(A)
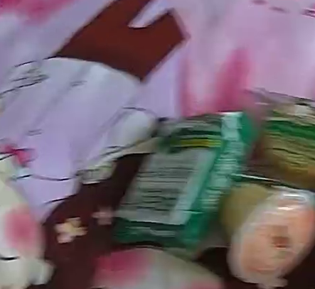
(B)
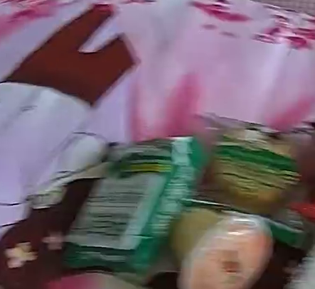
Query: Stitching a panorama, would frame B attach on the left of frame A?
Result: No
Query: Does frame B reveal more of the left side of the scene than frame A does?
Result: No
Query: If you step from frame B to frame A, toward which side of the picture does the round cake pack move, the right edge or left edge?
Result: Right edge
